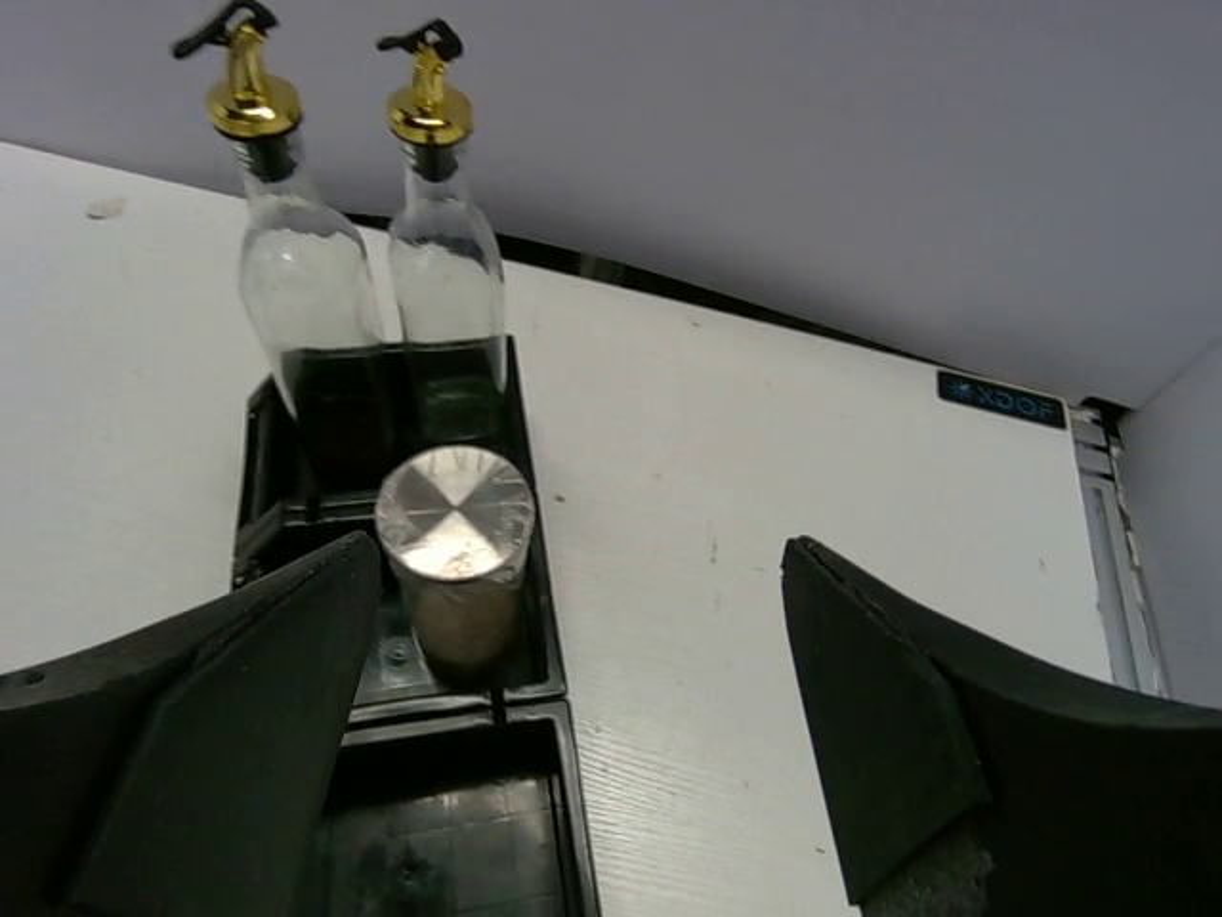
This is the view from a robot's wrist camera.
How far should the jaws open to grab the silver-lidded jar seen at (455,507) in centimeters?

roughly 6 cm

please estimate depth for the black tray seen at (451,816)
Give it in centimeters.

roughly 40 cm

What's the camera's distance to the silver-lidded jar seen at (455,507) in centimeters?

roughly 33 cm

